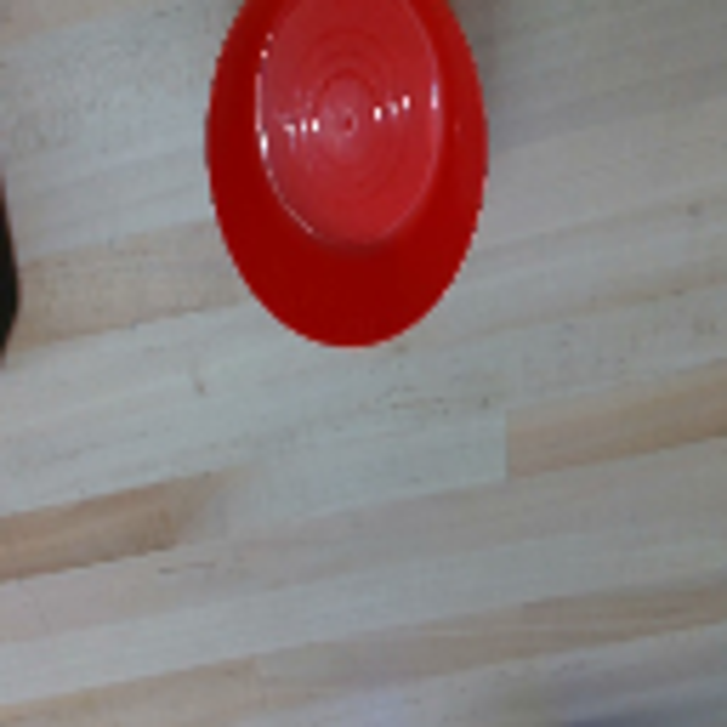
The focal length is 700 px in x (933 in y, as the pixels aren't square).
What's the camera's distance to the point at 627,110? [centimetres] 32.4
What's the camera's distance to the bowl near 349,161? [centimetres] 33.3
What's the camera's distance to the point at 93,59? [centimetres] 31.6
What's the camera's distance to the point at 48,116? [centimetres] 32.4
